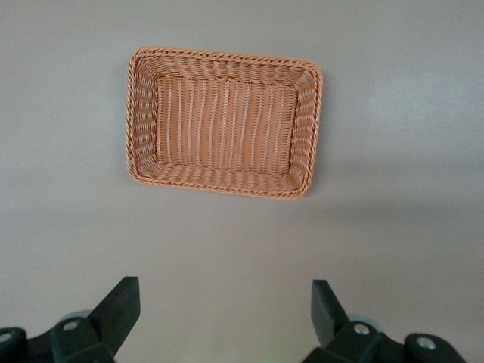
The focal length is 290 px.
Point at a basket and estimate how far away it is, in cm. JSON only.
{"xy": [225, 122], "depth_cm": 57.8}
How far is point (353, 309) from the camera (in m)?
0.625
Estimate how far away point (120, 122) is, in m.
0.588
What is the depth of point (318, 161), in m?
0.581
